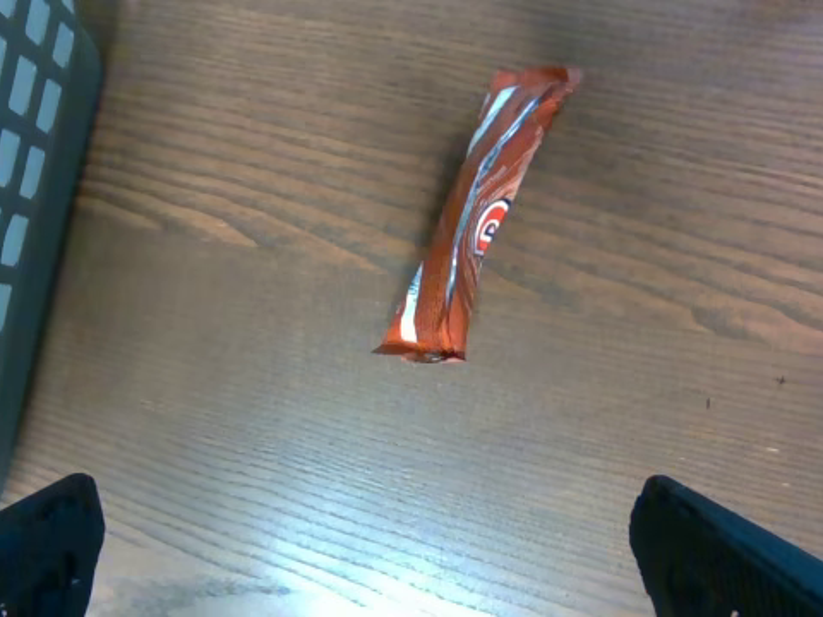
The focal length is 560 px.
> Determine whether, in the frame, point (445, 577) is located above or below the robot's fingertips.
Below.
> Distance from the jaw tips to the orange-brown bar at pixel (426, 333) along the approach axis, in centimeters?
About 16.6 cm.
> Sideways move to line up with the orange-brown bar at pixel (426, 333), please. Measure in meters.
0.030 m right.
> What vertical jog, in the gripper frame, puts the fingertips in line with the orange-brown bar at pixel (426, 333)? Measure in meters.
0.056 m down.
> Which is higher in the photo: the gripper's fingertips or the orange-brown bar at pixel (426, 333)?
The orange-brown bar at pixel (426, 333).
